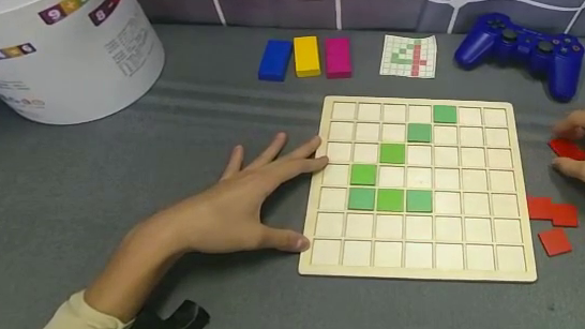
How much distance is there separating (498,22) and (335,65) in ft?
0.704

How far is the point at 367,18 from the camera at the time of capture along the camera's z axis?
617 mm

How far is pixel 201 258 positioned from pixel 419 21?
39.7 centimetres

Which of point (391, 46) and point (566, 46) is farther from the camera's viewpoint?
point (391, 46)

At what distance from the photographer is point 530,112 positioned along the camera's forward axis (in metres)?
0.537

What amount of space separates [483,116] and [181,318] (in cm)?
36.9

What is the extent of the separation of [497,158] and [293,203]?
0.224 m

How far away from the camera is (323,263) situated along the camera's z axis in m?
0.492

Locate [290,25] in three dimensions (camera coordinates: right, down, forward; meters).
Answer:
(-0.005, -0.202, 0.648)

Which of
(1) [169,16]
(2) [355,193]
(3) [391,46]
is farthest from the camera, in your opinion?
(1) [169,16]

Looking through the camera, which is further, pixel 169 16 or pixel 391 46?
pixel 169 16

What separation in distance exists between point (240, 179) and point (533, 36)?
1.272ft

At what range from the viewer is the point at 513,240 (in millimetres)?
472

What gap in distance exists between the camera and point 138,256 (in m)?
0.430

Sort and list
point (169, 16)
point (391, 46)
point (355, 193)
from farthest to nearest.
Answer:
point (169, 16) > point (391, 46) > point (355, 193)

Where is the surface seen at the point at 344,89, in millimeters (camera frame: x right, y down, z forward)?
(60, -99, 586)

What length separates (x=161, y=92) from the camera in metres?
0.619

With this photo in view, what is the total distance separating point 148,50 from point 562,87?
0.487 m

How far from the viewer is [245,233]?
45.8 cm

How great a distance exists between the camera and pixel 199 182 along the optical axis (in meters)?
0.558

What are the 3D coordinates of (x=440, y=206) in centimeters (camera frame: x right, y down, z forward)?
(15.0, 4.9, 50.0)

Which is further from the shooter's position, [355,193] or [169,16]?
[169,16]

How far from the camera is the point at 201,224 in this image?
0.449 metres
